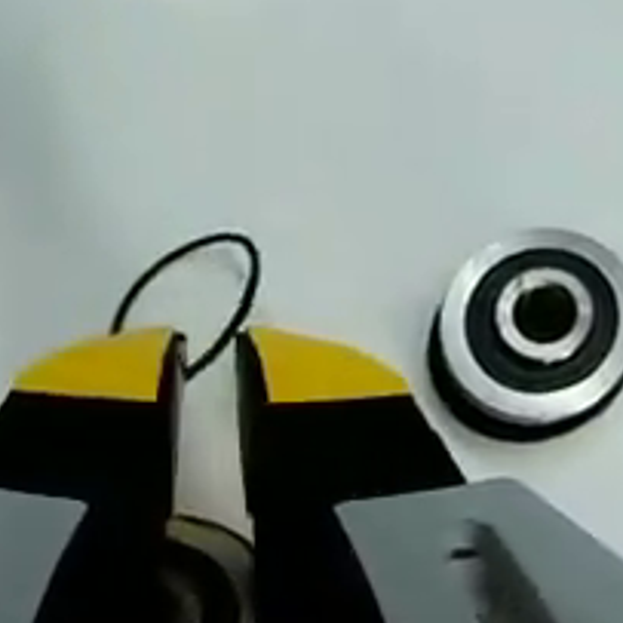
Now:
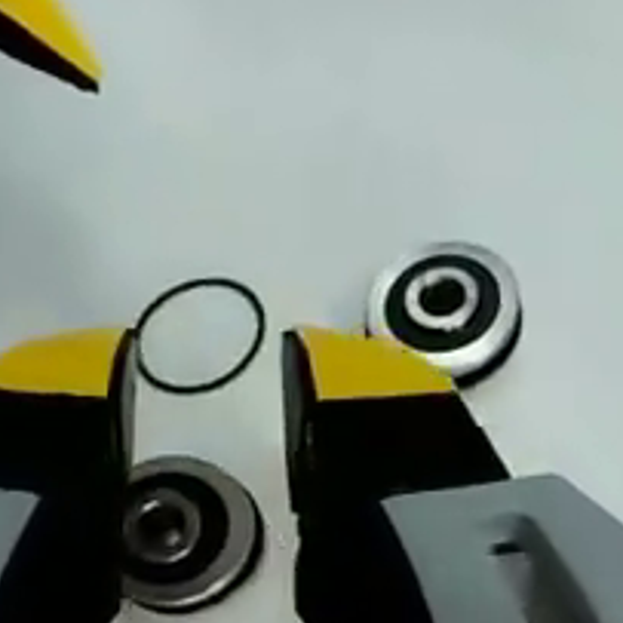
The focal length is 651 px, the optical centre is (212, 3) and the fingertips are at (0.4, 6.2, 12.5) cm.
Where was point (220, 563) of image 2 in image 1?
out of view
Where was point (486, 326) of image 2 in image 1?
[600, 359]
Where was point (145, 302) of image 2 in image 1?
[154, 255]
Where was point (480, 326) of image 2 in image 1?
[592, 359]
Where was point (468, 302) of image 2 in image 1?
[579, 323]
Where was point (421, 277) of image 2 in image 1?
[518, 280]
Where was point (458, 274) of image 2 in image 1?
[567, 280]
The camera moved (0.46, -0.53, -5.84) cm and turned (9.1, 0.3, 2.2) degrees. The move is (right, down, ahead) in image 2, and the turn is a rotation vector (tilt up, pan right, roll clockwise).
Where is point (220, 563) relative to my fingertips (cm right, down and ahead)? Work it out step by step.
Same point in image 1: out of view, so can't triangulate
Estimated depth ~ 10.5 cm
Right of the camera ~ 0.2 cm
Down from the camera ~ 12.4 cm
From the fingertips = (right, down, depth) - fingertips = (0.2, 12.4, 10.5) - (0.4, 6.2, 12.5) = (-0.2, 6.2, -2.0) cm
Would closing now pinch that exact spot? no
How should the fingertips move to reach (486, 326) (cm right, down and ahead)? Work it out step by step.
Same point in image 1: (600, 359)
Lens distortion: too large to triangulate
Estimated depth ~ 13.9 cm
Right of the camera ~ 6.9 cm
Down from the camera ~ 8.1 cm
From the fingertips = (right, down, depth) - fingertips = (6.9, 8.1, 13.9) - (0.4, 6.2, 12.5) = (6.5, 1.9, 1.4) cm
Would closing now pinch that exact spot? no
